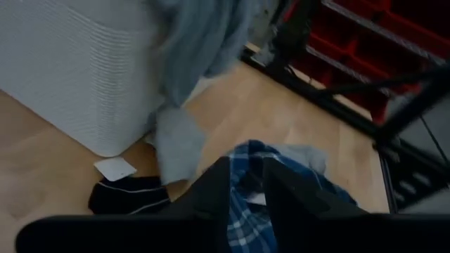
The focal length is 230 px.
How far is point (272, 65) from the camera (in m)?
0.70
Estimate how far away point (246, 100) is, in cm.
54.9
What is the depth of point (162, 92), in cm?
31.6
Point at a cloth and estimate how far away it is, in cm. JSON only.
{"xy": [131, 195], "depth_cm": 27.4}
